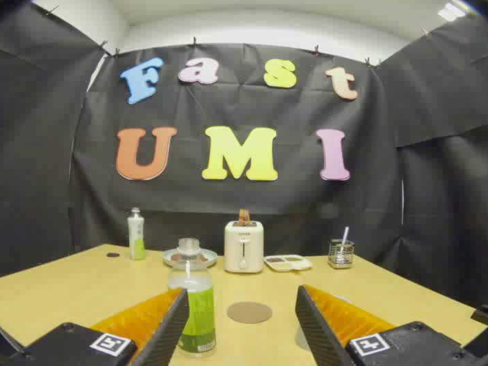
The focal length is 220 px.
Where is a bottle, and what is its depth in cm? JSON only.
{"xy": [189, 277], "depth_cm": 24.6}
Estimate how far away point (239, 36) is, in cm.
101.2
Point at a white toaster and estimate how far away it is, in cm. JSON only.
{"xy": [244, 235], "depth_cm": 68.1}
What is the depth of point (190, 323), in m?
0.23
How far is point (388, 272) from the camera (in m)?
0.57
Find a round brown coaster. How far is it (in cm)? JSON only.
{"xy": [248, 312], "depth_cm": 40.1}
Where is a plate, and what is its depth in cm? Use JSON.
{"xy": [208, 253], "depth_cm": 84.3}
